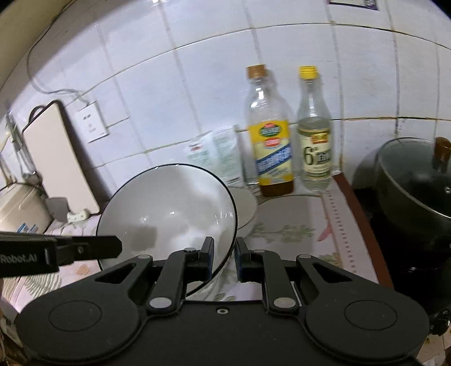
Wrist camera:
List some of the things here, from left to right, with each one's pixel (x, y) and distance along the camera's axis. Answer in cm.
- white cutting board: [47, 141]; 45.9 cm
- white wall socket: [91, 126]; 44.4 cm
- white plastic packet: [217, 151]; 42.6 cm
- yellow label bottle: [269, 129]; 34.9 cm
- clear vinegar bottle: [314, 128]; 33.7 cm

